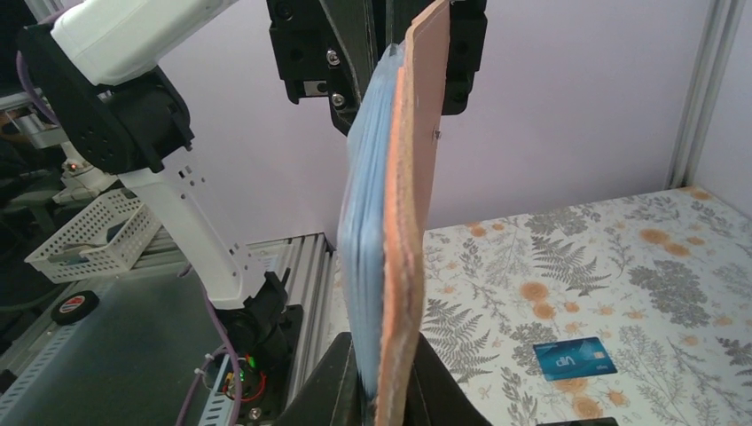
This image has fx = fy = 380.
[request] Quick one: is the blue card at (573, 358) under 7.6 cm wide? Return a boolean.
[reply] true
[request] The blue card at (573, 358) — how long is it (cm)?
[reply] 8.5 cm
